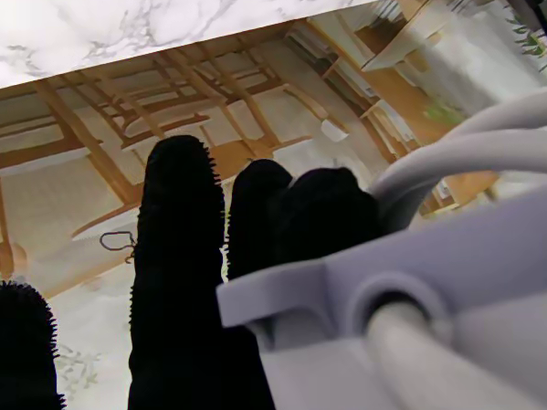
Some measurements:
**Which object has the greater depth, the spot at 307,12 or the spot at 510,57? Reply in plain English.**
Comparing the spot at 307,12 with the spot at 510,57, the object at greater depth is the spot at 510,57.

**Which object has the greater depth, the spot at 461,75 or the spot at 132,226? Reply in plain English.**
Comparing the spot at 461,75 with the spot at 132,226, the object at greater depth is the spot at 461,75.

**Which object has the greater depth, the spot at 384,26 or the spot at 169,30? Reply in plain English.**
Comparing the spot at 384,26 with the spot at 169,30, the object at greater depth is the spot at 384,26.

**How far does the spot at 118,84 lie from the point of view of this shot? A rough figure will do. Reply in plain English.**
The spot at 118,84 lies at roughly 790 mm from the camera.

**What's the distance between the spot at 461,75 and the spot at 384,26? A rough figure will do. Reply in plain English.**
From the spot at 461,75 to the spot at 384,26 it is 219 mm.

